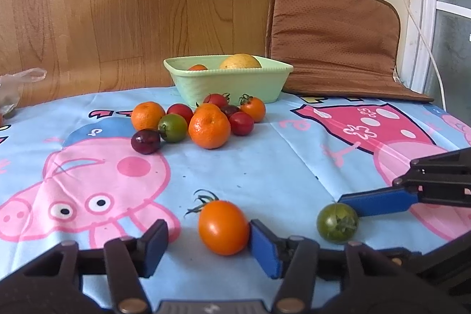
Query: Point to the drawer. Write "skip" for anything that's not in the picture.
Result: skip
Query: Find a pale green bowl and give the pixel. Write "skip" for anything that's not in the picture.
Result: (x=228, y=81)
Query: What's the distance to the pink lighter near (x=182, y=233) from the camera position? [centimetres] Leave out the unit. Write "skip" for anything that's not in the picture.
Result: skip
Query: Where in the image do you see a green tomato, and how far from the camera (in centimetres)? Write "skip" for anything that's not in the picture.
Result: (x=337, y=222), 14.6 centimeters
Query: Locate a cartoon-pig tablecloth and estimate the distance from the camera (centimetres). Write "skip" for anything that's not in the picture.
Result: (x=277, y=169), 22.7 centimeters
Query: Is an orange tomato visible? (Y/N)
Result: Y
